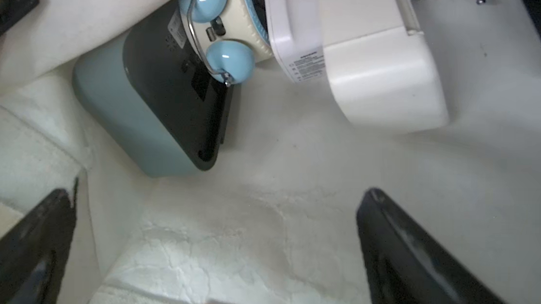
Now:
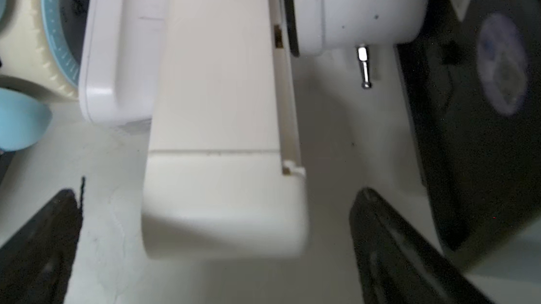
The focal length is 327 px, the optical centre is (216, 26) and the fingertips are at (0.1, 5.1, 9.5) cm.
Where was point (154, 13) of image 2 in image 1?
out of view
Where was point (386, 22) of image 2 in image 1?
out of view
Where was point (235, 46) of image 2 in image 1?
out of view
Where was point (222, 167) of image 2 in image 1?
[370, 42]
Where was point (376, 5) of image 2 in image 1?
out of view
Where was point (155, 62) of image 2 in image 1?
[313, 10]
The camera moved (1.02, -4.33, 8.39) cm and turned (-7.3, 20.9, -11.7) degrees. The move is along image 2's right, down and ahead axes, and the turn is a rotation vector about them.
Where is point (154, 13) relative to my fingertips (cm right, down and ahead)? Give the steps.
Same point in image 1: out of view, so can't triangulate
Depth ≈ 12.6 cm
Right of the camera = (x - centre x) × depth / focal length = (154 - 216) × 12.6 / 327 = -2.4 cm
Down from the camera = (y - centre y) × depth / focal length = (13 - 26) × 12.6 / 327 = -0.5 cm
Offset = (right, down, depth) - fingertips = (-2.4, -0.5, 12.6) - (0.1, 5.1, 9.5) = (-2.5, -5.6, 3.1) cm
Between the fingers? no
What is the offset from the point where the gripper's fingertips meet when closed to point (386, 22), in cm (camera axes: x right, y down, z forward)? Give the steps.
Same point in image 1: out of view, so can't triangulate
Depth ≈ 12.1 cm
Right of the camera = (x - centre x) × depth / focal length = (386 - 216) × 12.1 / 327 = 6.3 cm
Down from the camera = (y - centre y) × depth / focal length = (22 - 26) × 12.1 / 327 = -0.1 cm
Offset = (right, down, depth) - fingertips = (6.3, -0.1, 12.1) - (0.1, 5.1, 9.5) = (6.2, -5.2, 2.6) cm
Between the fingers? no
